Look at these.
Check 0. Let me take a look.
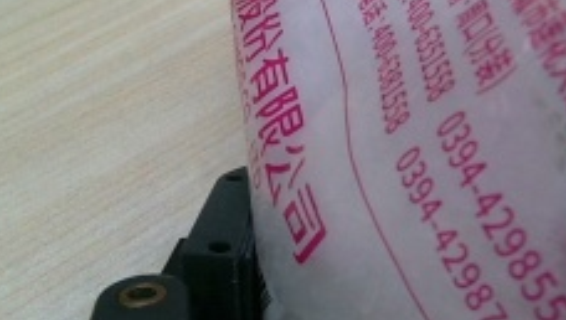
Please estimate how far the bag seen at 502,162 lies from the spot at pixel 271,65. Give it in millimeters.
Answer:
41
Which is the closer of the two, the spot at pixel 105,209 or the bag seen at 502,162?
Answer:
bag seen at 502,162
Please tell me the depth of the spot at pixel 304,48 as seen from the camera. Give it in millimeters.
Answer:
82
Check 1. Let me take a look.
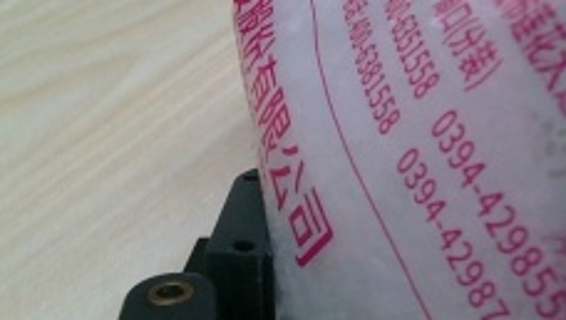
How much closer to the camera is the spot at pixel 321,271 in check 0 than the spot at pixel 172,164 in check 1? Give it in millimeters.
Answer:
98
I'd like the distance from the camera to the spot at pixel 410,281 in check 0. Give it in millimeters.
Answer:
61
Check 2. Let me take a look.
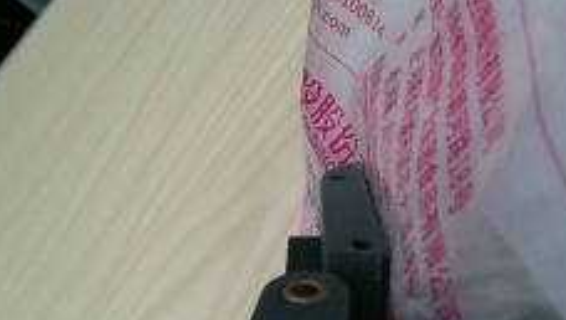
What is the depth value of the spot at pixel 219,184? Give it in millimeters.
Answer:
219
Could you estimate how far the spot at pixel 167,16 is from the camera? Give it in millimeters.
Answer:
325
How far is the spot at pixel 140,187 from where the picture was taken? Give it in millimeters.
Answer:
252
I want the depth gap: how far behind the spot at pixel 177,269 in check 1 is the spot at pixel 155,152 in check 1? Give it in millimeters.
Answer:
25
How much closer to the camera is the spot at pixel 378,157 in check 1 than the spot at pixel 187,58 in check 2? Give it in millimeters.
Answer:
217
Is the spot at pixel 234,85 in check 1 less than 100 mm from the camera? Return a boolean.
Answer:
False
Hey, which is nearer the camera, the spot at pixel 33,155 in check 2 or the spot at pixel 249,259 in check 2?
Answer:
spot at pixel 249,259 in check 2
